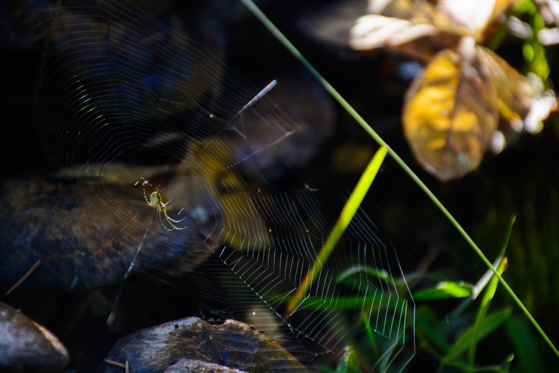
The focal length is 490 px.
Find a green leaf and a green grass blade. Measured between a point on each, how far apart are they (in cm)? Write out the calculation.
Green leaf: at (470, 335), depth ≈ 19.5 cm
Green grass blade: at (340, 226), depth ≈ 19.0 cm
Offset across the image ≈ 6.8 cm
Depth offset = 19.5 - 19.0 = 0.5 cm
Distance = √(offset across the image² + depth offset²) = √(6.8² + 0.5²) = 6.8 cm
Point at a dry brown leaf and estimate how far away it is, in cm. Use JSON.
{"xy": [449, 115], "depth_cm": 22.7}
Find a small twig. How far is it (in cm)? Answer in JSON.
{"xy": [24, 277], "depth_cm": 19.2}
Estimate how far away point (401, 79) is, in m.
0.26
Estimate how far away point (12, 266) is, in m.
0.19
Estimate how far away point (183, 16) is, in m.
0.27
